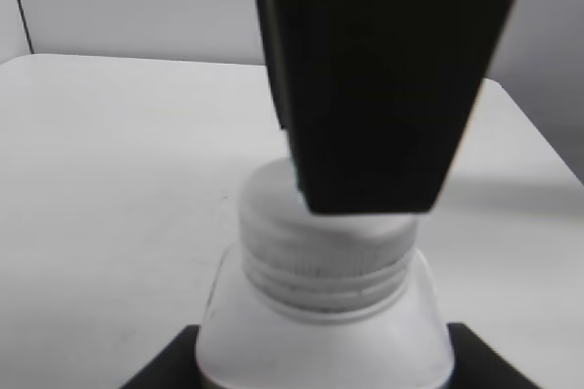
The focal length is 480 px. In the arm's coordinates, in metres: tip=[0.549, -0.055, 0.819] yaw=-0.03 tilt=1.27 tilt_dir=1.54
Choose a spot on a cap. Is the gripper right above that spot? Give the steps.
Cap: at (323, 246)
Spot straight below the gripper: (324, 361)
Error right in the picture ≈ -0.001 m
Error up in the picture ≈ -0.007 m, after correcting for the viewing angle (in raw pixels, the point is above the landing spot)
Picture right, in the arm's axes = (cos(yaw), sin(yaw)) = (cos(-0.03), sin(-0.03)) = (1.000, -0.030)
Picture up, in the arm's axes = (-sin(yaw), cos(yaw)) = (0.030, 1.000)
Move = error right * picture right + error up * picture up = -0.001 * (1.000, -0.030) + (-0.007) * (0.030, 1.000) = (-0.001, -0.007) m
Target = tip + move = (0.549, -0.055) + (-0.001, -0.007) = (0.548, -0.062) m
Length of the move = sqrt((-0.001)^2 + (-0.007)^2) = 0.007 m
Lined up (within 0.02 m)? 0.007 < 0.02, so yes
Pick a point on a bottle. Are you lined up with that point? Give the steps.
Bottle: at (323, 372)
Spot straight below the gripper: (324, 361)
Error right in the picture ≈ 0.000 m
Error up in the picture ≈ -0.018 m
Picture right, in the arm's axes = (cos(yaw), sin(yaw)) = (cos(-0.03), sin(-0.03)) = (1.000, -0.030)
Picture up, in the arm's axes = (-sin(yaw), cos(yaw)) = (0.030, 1.000)
Move = error right * picture right + error up * picture up = 0.000 * (1.000, -0.030) + (-0.018) * (0.030, 1.000) = (-0.001, -0.018) m
Target = tip + move = (0.549, -0.055) + (-0.001, -0.018) = (0.548, -0.073) m
Length of the move = sqrt((-0.001)^2 + (-0.018)^2) = 0.018 m
Lined up (within 0.02 m)? 0.018 < 0.02, so yes
